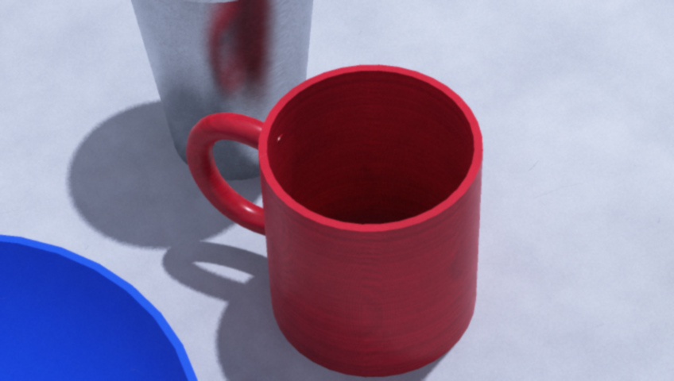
Based on this photo, what's the distance between point (268, 10) and the mug at (361, 175)?
=> 3.2 inches
Based on this photo, what's the distance between point (335, 71) and point (222, 116)?
=> 1.7 inches
Based on this photo, what's the distance between point (404, 232) and point (400, 333)?
=> 2.2 inches
Based on this photo, what's the distance between point (313, 335) and point (99, 204)?
=> 4.7 inches
For this image, determine the depth of the mug at (361, 175).
=> 28.5 inches
What's the depth of point (335, 71) in this frame?
=> 26.8 inches
